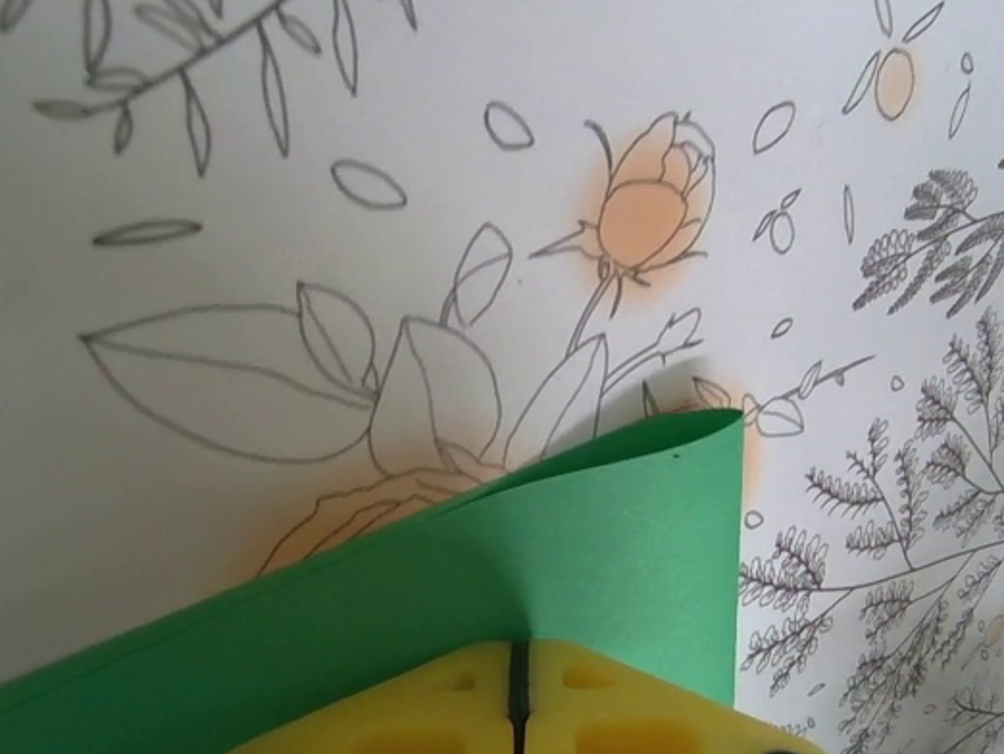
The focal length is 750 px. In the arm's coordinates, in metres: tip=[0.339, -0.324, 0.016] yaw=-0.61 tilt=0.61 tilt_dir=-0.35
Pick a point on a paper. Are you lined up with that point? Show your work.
Paper: at (460, 593)
Where the gripper would land if it went straight down: (512, 669)
Gap right in the picture: about -0.008 m
Gap up in the picture: about 0.014 m
Picture right, in the arm's axes = (cos(yaw), sin(yaw)) = (cos(-0.61), sin(-0.61)) = (0.820, -0.573)
Picture up, in the arm's axes = (-sin(yaw), cos(yaw)) = (0.573, 0.820)
Move = gap right * picture right + gap up * picture up = -0.008 * (0.820, -0.573) + 0.014 * (0.573, 0.820) = (0.001, 0.016) m
Goal = tip + move = (0.339, -0.324) + (0.001, 0.016) = (0.340, -0.308) m
Distance to move = sqrt(0.001^2 + 0.016^2) = 0.016 m
Lined up (within 0.02 m)? 0.016 < 0.02, so yes
